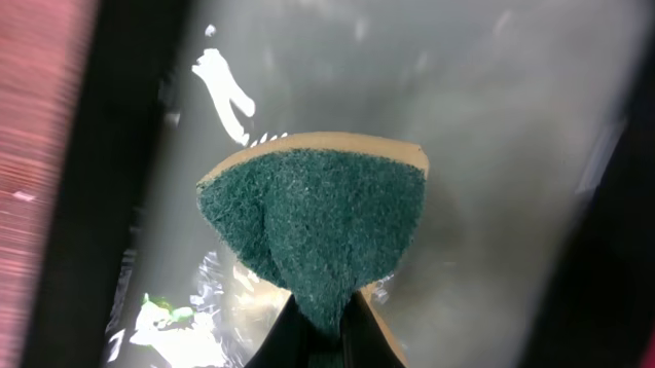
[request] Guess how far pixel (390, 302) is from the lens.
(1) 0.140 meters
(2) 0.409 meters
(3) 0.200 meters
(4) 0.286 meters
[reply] 1
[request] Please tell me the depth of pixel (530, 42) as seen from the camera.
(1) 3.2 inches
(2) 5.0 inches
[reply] 2
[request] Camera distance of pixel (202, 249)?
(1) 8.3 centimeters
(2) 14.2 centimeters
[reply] 2
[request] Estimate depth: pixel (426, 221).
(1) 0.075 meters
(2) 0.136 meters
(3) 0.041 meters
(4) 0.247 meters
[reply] 2
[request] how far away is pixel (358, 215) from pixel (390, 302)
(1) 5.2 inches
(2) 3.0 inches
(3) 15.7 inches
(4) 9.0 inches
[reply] 2
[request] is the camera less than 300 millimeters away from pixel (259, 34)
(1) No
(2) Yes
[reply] 2
